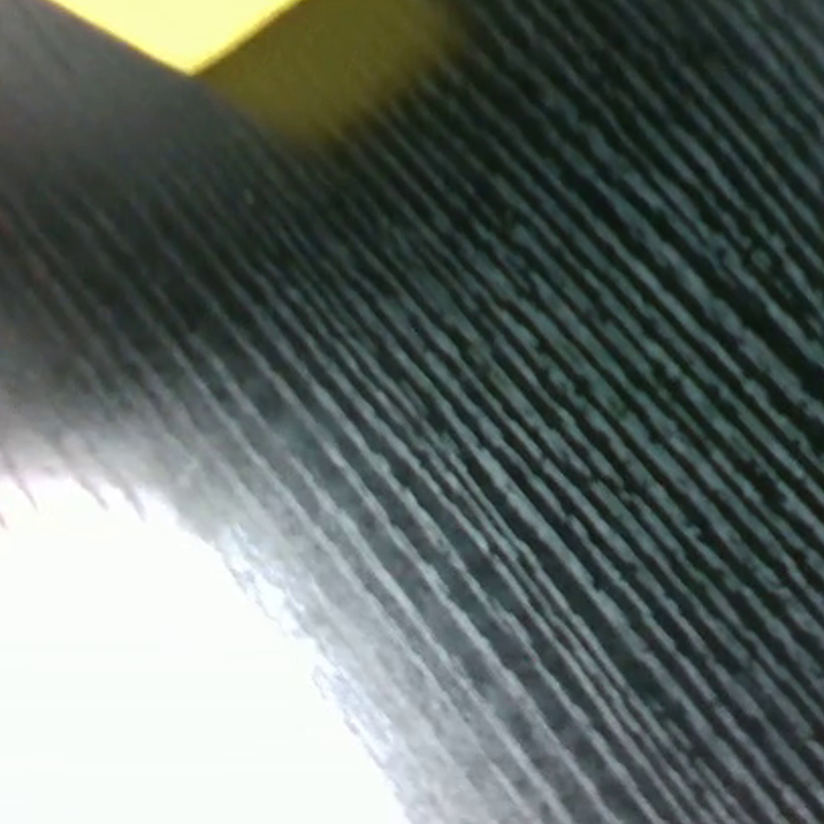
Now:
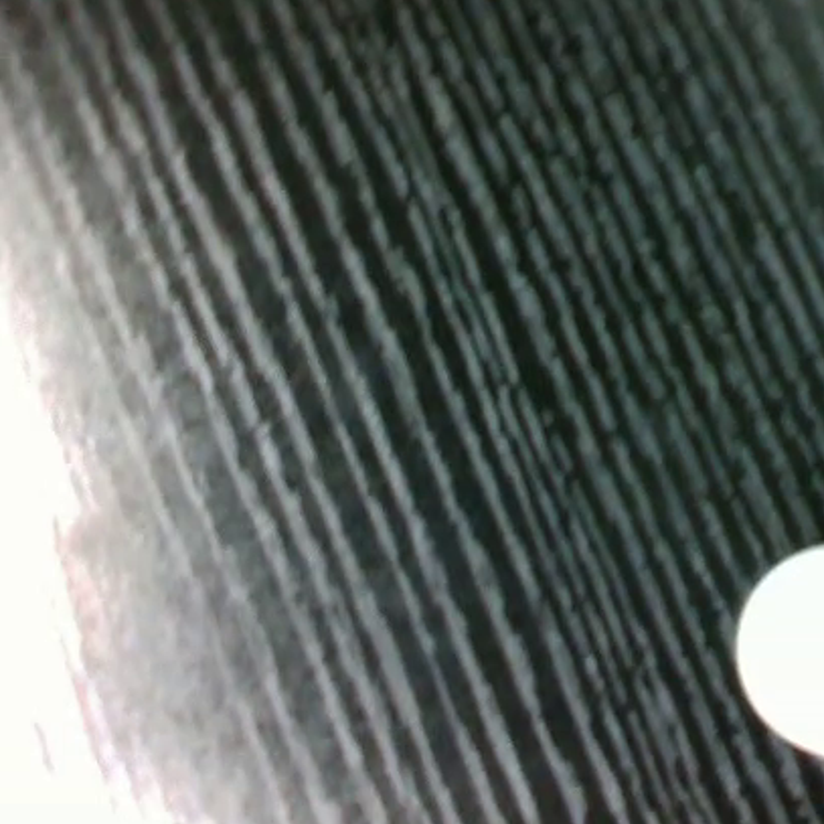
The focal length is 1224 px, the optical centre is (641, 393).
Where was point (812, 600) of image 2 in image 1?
out of view
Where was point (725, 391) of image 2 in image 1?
[804, 630]
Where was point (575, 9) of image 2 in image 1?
[578, 350]
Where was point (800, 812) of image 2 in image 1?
out of view
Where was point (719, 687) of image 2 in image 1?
out of view
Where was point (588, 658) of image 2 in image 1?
out of view
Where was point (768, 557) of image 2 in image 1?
out of view
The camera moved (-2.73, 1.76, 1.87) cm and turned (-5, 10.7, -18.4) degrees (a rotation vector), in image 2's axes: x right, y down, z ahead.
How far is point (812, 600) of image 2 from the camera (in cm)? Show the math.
Match in image 1: out of view, so can't triangulate
Depth ≈ 14.0 cm
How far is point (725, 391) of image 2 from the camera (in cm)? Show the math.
Match in image 1: (804, 630)
Lens distortion: small
With the camera's turn undone = (804, 630) rotated by (5, -10.7, 18.4) degrees = (513, 524)
Shift in x = 513 − 725 = -212 px
Pixels from centre = 513 − 641 = -128 px
Depth = (focal length × move right − pixels from centre × move ahead) ÷ shift = (1224 × (-2.73) − (-128) × 1.87) ÷ (-212) = (-3341.52 − (-239.36)) ÷ (-212) = -3102.16 ÷ (-212) = 14.6 cm
